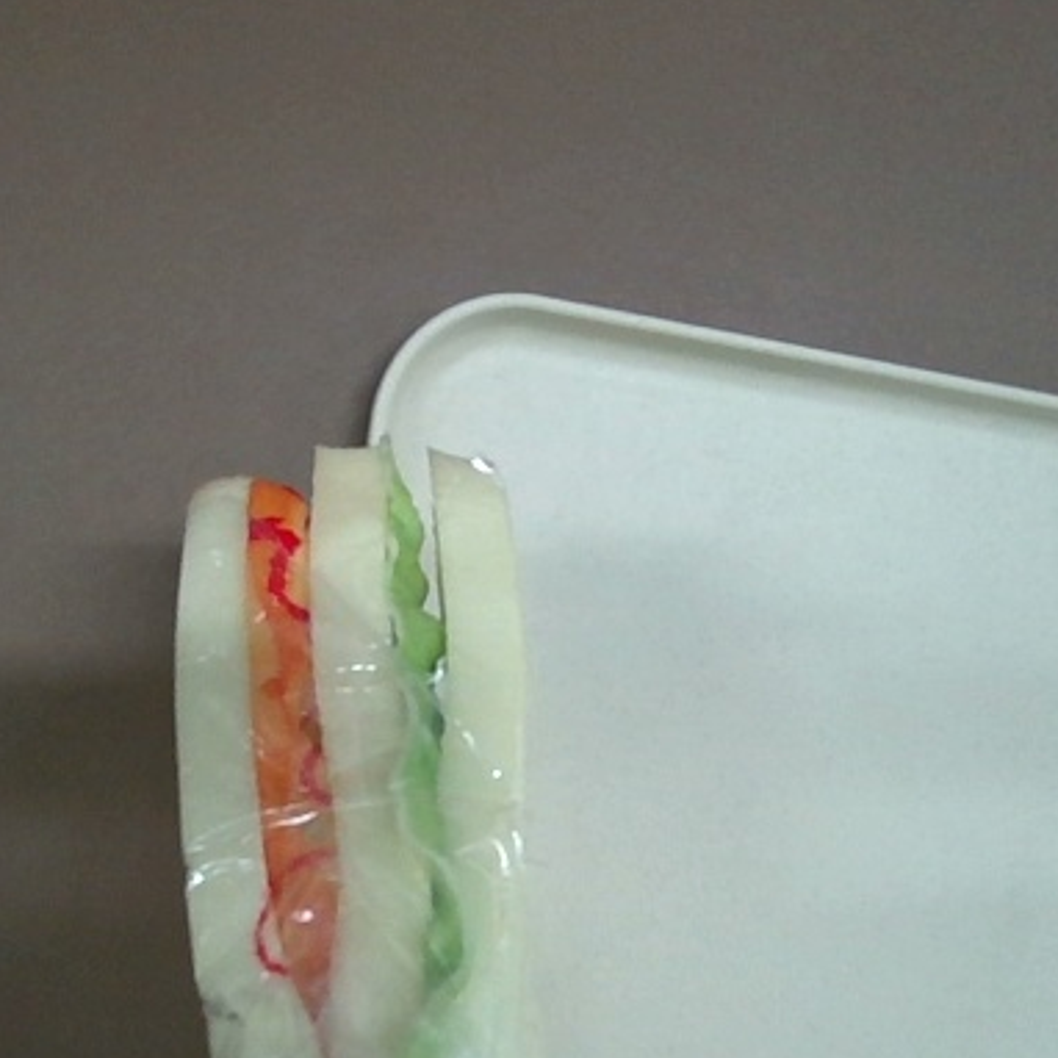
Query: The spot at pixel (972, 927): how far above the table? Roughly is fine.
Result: Its height is 0 millimetres.
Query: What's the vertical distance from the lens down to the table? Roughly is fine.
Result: The camera is at 264 millimetres.
